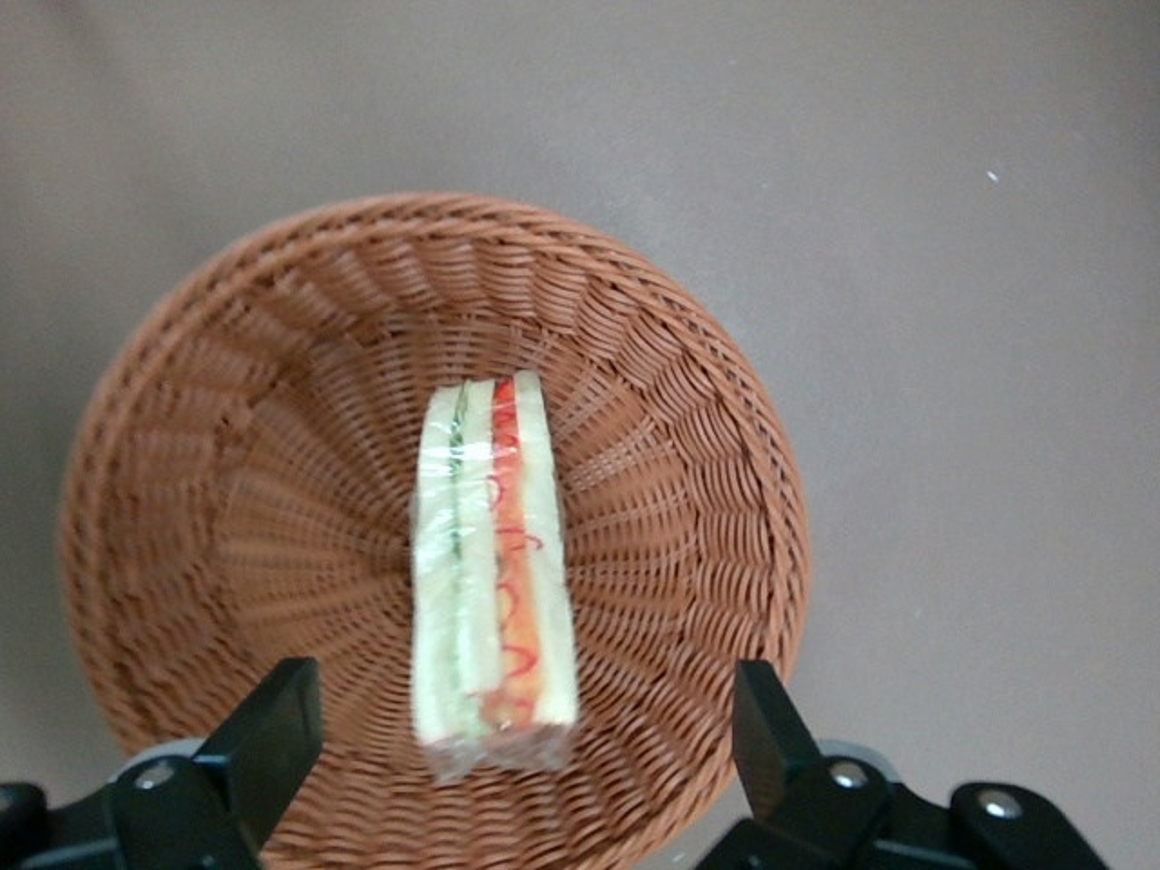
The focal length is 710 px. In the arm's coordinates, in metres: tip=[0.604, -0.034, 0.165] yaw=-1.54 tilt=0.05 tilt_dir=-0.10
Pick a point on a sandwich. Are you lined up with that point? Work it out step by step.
Sandwich: pixel (490, 570)
Spot straight below the gripper: (545, 579)
Offset right in the image ≈ -0.018 m
Offset up in the image ≈ 0.004 m
Image right, in the arm's axes = (cos(yaw), sin(yaw)) = (cos(-1.54), sin(-1.54)) = (0.031, -1.000)
Image up, in the arm's axes = (-sin(yaw), cos(yaw)) = (1.000, 0.031)
Move = offset right × image right + offset up × image up = -0.018 × (0.031, -1.000) + 0.004 × (1.000, 0.031) = (0.003, 0.018) m
Target = tip + move = (0.604, -0.034) + (0.003, 0.018) = (0.607, -0.016) m
Distance to move = √(0.003² + 0.018²) = 0.018 m
Lined up (within 0.02 m)? 0.018 < 0.02, so yes
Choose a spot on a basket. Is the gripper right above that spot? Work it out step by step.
Basket: pixel (234, 365)
Spot straight below the gripper: (545, 579)
Offset right in the image ≈ -0.128 m
Offset up in the image ≈ 0.072 m
Image right, in the arm's axes = (cos(yaw), sin(yaw)) = (cos(-1.54), sin(-1.54)) = (0.031, -1.000)
Image up, in the arm's axes = (-sin(yaw), cos(yaw)) = (1.000, 0.031)
Move = offset right × image right + offset up × image up = -0.128 × (0.031, -1.000) + 0.072 × (1.000, 0.031) = (0.068, 0.130) m
Target = tip + move = (0.604, -0.034) + (0.068, 0.130) = (0.672, 0.096) m
Distance to move = √(0.068² + 0.130²) = 0.147 m
Lined up (within 0.02 m)? 0.147 ≥ 0.02, so no
